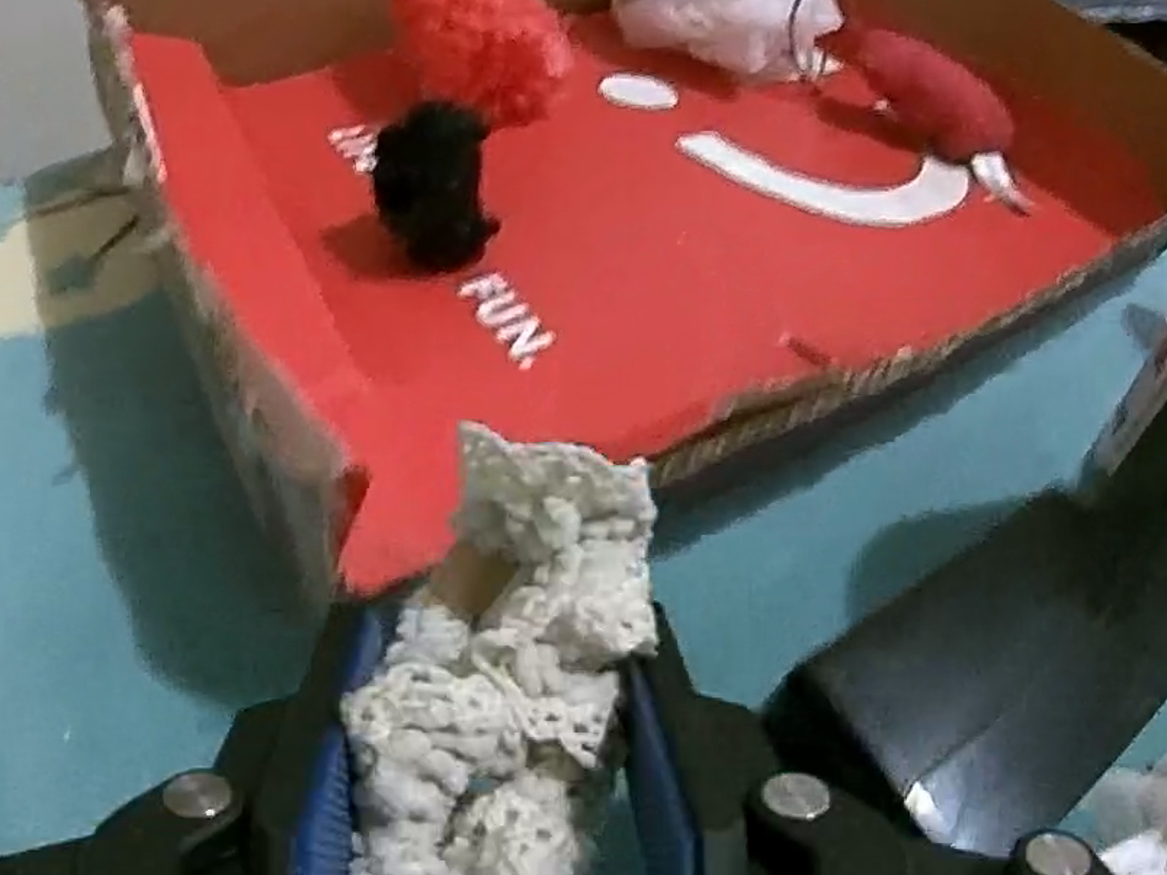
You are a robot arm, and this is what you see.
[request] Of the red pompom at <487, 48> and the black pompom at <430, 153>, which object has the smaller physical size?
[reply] black pompom
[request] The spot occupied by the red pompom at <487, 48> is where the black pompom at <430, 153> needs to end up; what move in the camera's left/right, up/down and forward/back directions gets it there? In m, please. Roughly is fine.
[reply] right: 0.01 / up: 0.05 / forward: 0.06
